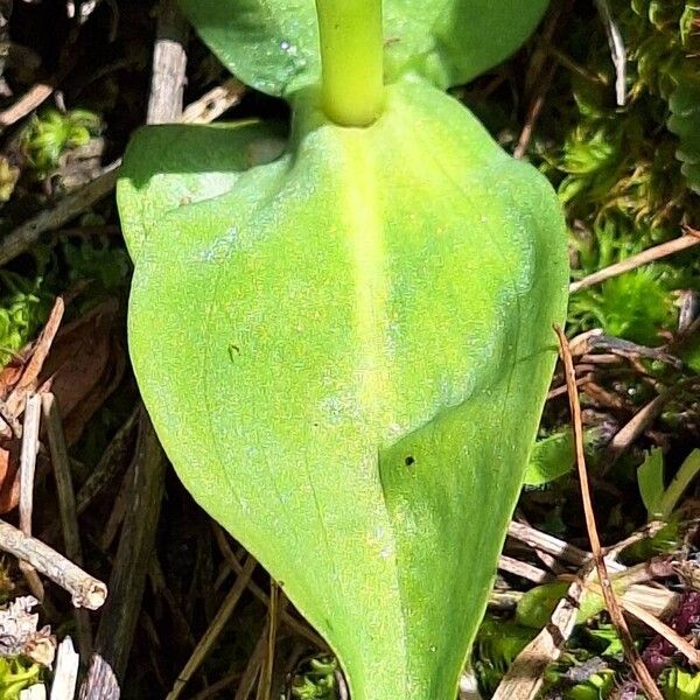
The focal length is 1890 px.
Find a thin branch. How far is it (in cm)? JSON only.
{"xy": [65, 508], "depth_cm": 21.7}
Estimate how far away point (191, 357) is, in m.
0.187
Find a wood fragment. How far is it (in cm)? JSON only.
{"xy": [132, 553], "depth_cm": 20.9}
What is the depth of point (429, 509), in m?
0.175
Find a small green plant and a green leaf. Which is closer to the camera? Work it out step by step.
Small green plant: at (57, 135), depth: about 23.5 cm
Green leaf: at (351, 359), depth: about 18.5 cm
Depths: 18.5 < 23.5
Closer: green leaf
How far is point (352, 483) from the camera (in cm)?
17.9
